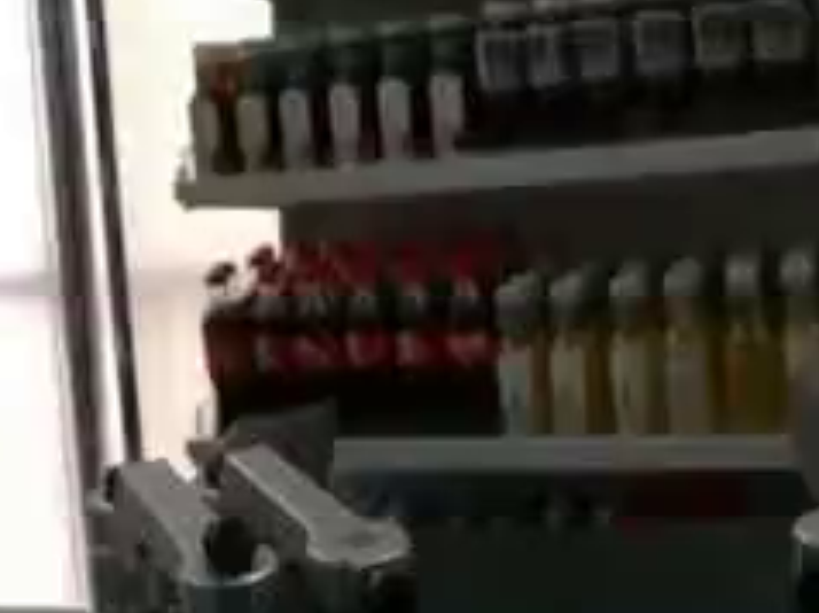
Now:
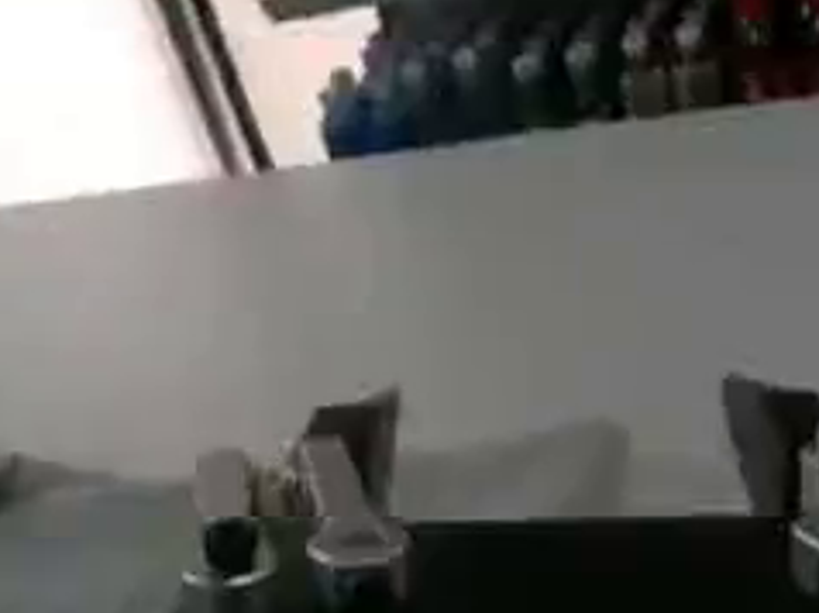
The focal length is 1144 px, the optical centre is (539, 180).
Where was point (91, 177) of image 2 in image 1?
out of view
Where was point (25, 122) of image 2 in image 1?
out of view
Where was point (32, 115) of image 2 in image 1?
out of view
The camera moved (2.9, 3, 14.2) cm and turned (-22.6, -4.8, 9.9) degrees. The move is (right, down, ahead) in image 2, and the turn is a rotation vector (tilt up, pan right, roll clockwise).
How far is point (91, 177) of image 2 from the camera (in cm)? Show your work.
Same point in image 1: out of view, so can't triangulate
Depth: about 269.4 cm
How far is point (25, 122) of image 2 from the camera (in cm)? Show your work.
Same point in image 1: out of view, so can't triangulate
Depth: about 267.4 cm
